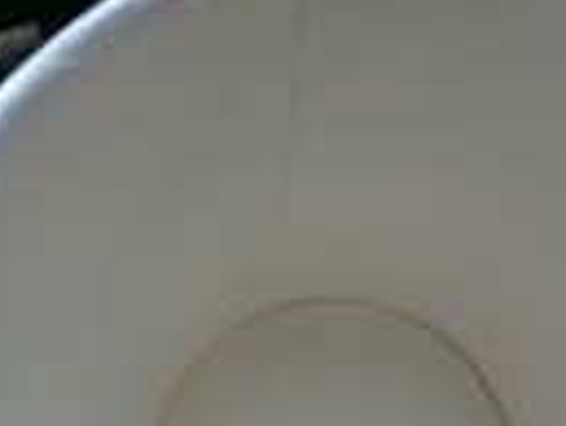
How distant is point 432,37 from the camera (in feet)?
0.26

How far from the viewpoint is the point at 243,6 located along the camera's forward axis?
74 mm

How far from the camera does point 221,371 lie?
115 mm

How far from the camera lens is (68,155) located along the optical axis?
0.07 meters

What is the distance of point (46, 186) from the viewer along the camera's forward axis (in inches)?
2.78

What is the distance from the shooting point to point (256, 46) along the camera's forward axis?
0.254ft

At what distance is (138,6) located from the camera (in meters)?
0.07

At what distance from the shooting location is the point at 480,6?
3.01 inches

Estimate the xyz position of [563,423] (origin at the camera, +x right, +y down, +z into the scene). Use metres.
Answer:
(0.032, 0.024, 0.105)

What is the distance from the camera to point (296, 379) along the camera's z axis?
11.8cm

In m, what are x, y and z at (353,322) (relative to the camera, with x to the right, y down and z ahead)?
(0.009, 0.014, 0.118)
